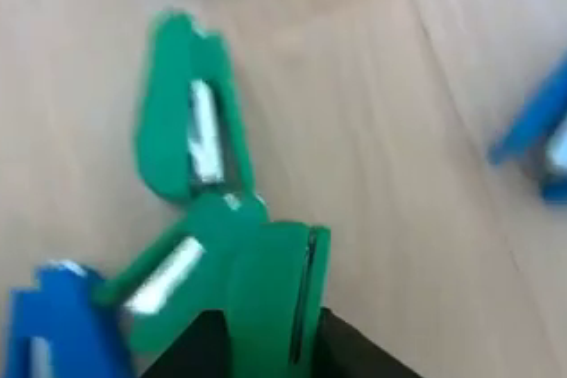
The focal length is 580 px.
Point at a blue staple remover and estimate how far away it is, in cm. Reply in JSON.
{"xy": [59, 368], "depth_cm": 11.8}
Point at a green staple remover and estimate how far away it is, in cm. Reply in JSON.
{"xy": [260, 328], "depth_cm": 9.6}
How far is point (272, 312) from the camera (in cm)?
9.6
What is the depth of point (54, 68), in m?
0.139
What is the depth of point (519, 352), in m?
0.128
